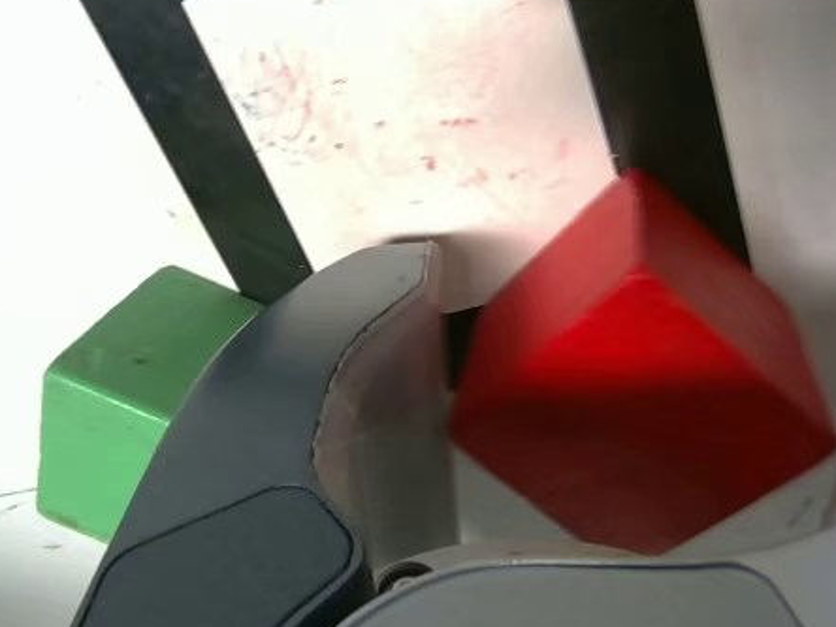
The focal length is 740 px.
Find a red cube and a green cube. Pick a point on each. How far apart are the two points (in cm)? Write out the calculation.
Red cube: pixel (637, 394), depth: about 10.6 cm
Green cube: pixel (113, 392), depth: about 12.3 cm
Offset in the image plane: about 8.3 cm
Depth offset = 12.3 - 10.6 = 1.7 cm
Straight-line distance = sqrt(offset in the image plane^2 + depth offset^2) = sqrt(8.3^2 + 1.7^2) = 8.5 cm
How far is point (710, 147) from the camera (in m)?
0.121
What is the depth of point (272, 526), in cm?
7.1
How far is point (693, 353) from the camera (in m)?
0.100
